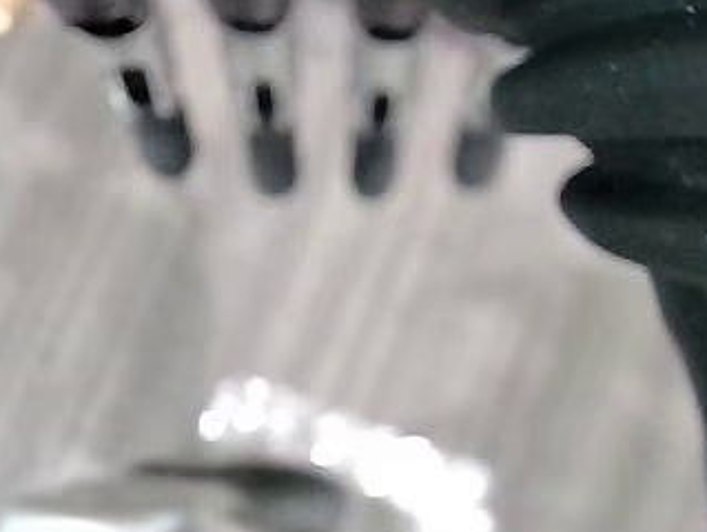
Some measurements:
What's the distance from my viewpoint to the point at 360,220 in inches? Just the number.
24.5
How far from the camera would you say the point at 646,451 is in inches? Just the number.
24.3
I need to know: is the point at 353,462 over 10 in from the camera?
yes
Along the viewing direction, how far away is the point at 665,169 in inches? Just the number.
2.8
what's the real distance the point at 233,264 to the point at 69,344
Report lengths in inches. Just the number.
6.4
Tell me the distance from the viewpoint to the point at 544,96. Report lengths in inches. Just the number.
2.8
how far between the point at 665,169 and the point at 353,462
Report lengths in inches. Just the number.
21.7
